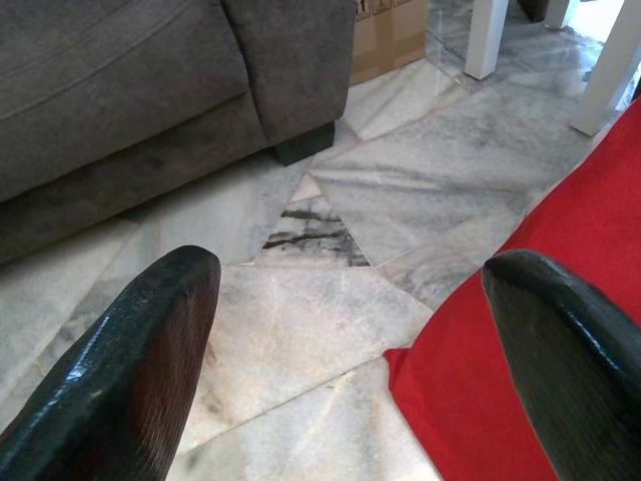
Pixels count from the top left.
Give me the depth of the spot at (231, 378). 24.8 inches.
What's the depth of the spot at (411, 171) in this frame? 31.7 inches.
Is the spot at (603, 65) out past 50 inches from the camera? Answer yes or no. No.
Tell which is farther away: the spot at (371, 214) or the spot at (26, 68). The spot at (371, 214).
The spot at (252, 216) is how far from the camera? 31.9 inches.
dist the spot at (371, 214) to the spot at (26, 68)? 22.0 inches.
distance camera the spot at (500, 309) 3.6 inches.
